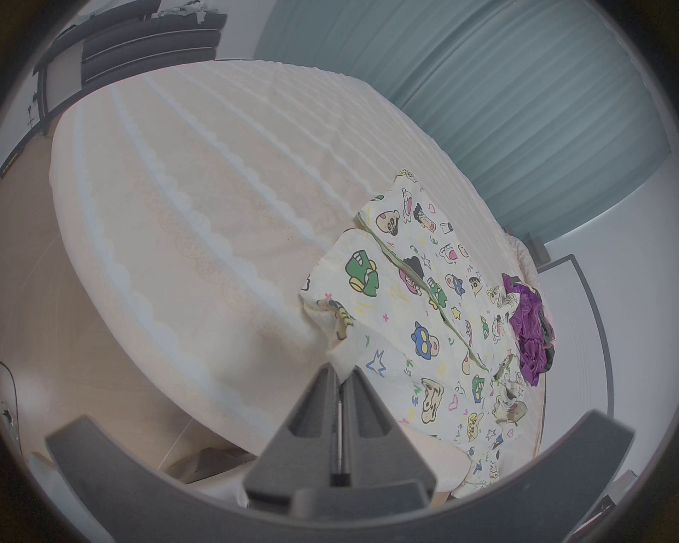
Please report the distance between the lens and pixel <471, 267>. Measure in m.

0.361 m

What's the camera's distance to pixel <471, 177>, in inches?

46.3 in

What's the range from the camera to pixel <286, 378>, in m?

0.123 m

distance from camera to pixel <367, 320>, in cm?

17.3 cm

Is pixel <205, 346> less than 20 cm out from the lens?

Yes

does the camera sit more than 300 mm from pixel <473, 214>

Yes

